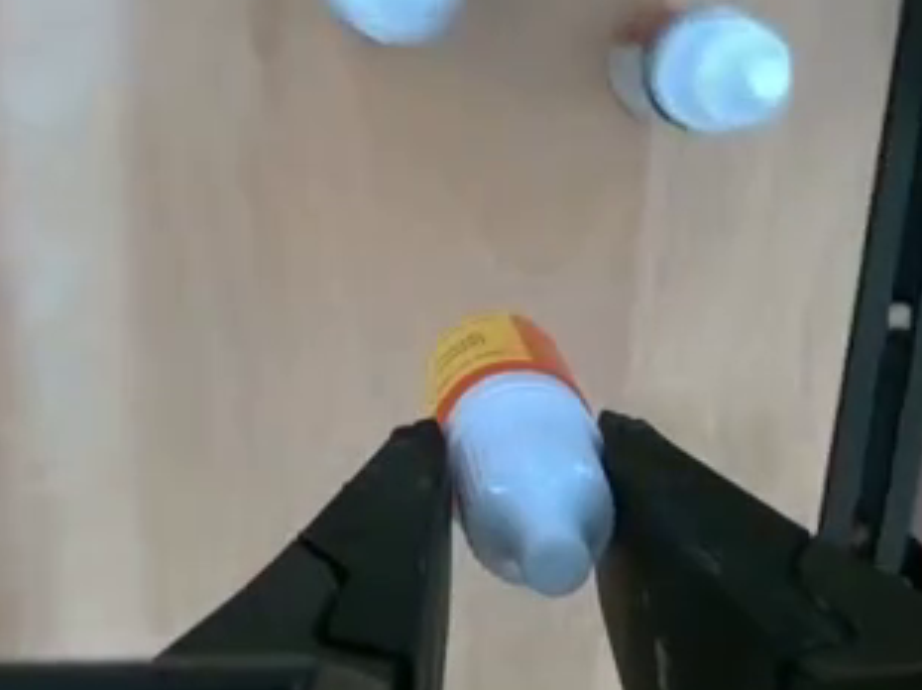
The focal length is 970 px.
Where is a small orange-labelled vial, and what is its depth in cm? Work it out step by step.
Pixel: (521, 462)
Opposite edges: (453, 474), (599, 435)
Size in pixels = √((599 - 453)² + (474 - 435)²) = 151 px
Actual size ≈ 1.5 cm
Distance = focal length × actual size / size in pixels = 970 × 1.5 / 151 = 9.6 cm
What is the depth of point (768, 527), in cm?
7.7
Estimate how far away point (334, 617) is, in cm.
6.3
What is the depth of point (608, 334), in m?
0.186
